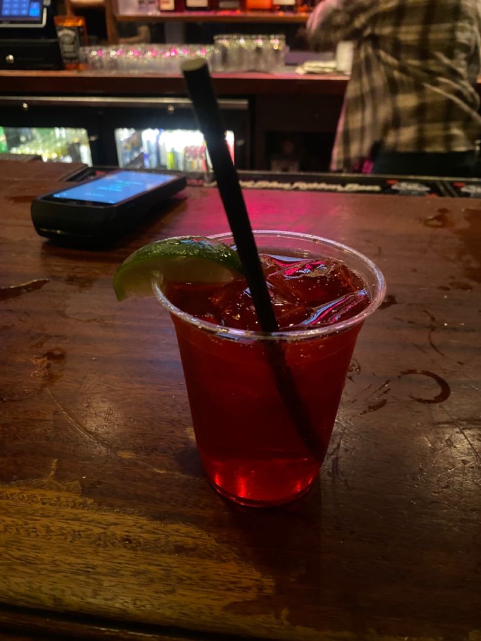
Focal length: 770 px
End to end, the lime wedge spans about fifty-two millimetres.
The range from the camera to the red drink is two hundred ninety-seven millimetres.
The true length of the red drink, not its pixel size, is one hundred eleven millimetres.
